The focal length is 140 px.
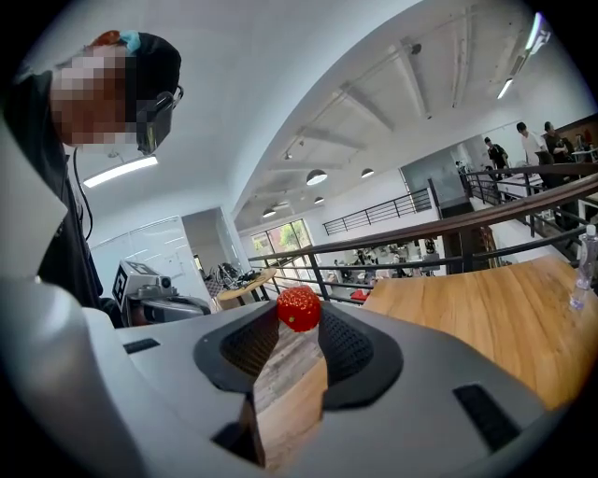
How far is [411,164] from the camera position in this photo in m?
3.873

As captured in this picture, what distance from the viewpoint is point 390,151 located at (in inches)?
160.47

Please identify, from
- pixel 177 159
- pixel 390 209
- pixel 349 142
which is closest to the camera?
pixel 177 159

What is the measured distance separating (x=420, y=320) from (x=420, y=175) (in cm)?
563.9

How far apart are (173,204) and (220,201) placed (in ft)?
2.986

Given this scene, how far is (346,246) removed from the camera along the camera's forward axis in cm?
90.4

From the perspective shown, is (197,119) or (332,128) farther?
(332,128)

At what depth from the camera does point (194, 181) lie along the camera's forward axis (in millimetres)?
2363

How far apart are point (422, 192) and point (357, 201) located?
262.6 centimetres

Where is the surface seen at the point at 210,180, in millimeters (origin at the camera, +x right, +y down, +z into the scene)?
(-1792, -1148, 2528)

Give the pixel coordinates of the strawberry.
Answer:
(299, 308)

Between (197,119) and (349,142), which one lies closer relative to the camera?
(197,119)

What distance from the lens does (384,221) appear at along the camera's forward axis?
523.5cm

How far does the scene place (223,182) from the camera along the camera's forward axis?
2660 millimetres

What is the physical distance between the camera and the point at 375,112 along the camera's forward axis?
2785 mm

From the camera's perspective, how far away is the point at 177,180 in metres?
2.189

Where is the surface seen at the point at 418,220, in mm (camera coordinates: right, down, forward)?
(4287, -575, 4214)

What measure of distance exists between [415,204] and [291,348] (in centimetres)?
565.0
